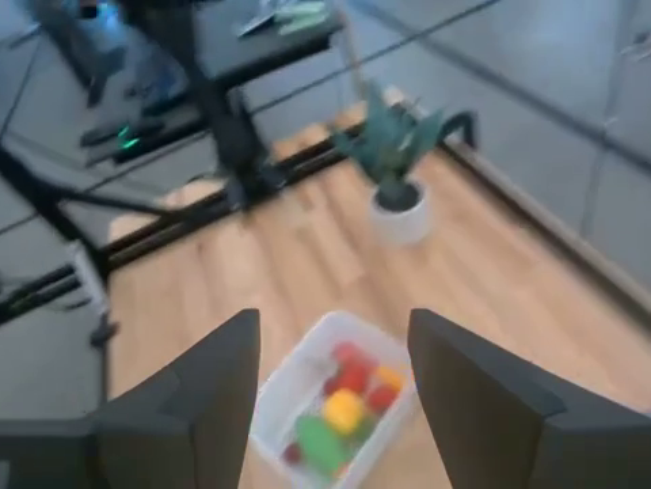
What's the distance from my viewpoint to point 3,65? A rough figure will do.
Depth: 16 feet.
Which one's further back, the tupperware seen at 274,394 or point 10,163?
It would be point 10,163.
What is the distance between the camera and point 524,44? A rough figure will do.
Looks like 9 feet.
Please give distance of point 524,151 from the tupperware seen at 274,394. A rough figure will do.
Around 6 feet, point to point.
Let me know whether point 524,151 is farther from the camera than 3.4 feet. Write 1 for yes and 0 for no.
1
Give the depth of point 58,152 relative to the camera. A rough figure will do.
I'd say 11 feet.
Need depth of point 0,34 from the camera. A rough figure will do.
It's 15 feet away.
